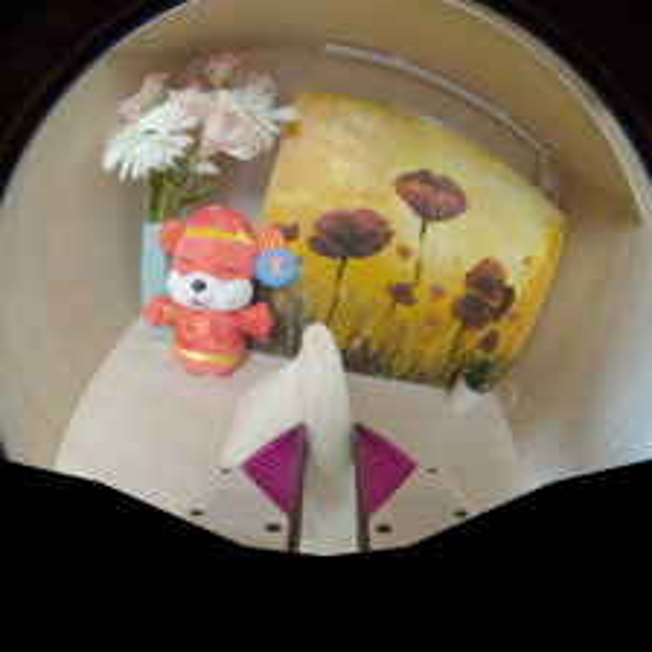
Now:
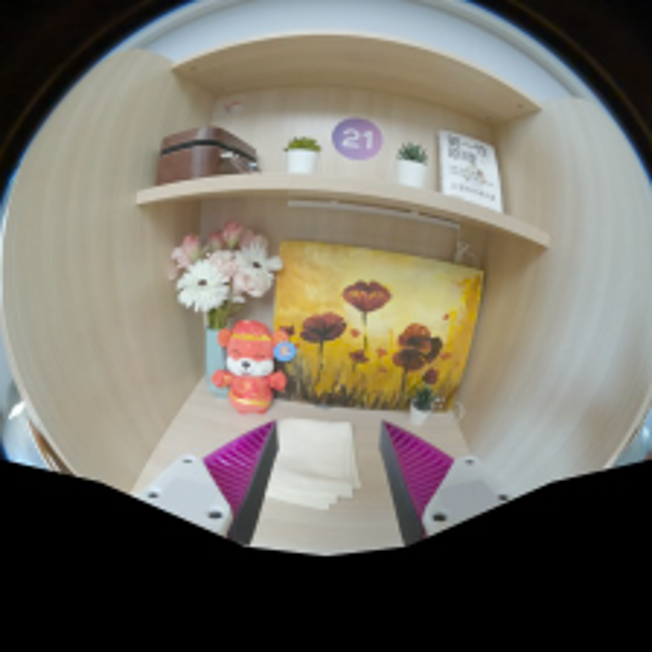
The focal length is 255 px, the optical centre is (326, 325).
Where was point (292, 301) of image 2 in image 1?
[303, 181]
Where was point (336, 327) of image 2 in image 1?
[374, 236]
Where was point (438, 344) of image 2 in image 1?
[510, 298]
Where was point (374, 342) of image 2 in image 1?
[430, 273]
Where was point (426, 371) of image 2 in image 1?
[487, 333]
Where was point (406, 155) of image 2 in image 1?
out of view
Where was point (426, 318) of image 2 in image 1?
[505, 255]
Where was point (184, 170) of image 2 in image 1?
out of view
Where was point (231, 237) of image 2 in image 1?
[219, 70]
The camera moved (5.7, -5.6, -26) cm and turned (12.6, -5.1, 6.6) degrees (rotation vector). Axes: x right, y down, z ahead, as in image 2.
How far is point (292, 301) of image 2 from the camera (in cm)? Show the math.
Same point in image 1: (303, 181)
Lens distortion: too large to triangulate
Estimated depth ≈ 57.1 cm
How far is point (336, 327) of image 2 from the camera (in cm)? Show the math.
Same point in image 1: (374, 236)
Lens distortion: small
Without the rotation = (374, 236) rotated by (-12.6, 5.1, -6.6) degrees = (388, 288)
Shift in x = 388 − 336 = 52 px
Pixels from centre = 388 − 326 = 62 px
Depth = (focal length × move right − pixels from centre × move ahead) / shift = (255 × 5.7 − 62 × (-26)) / 52 = (1453.5 − (-1612)) / 52 = 3065.5 / 52 = 59.0 cm
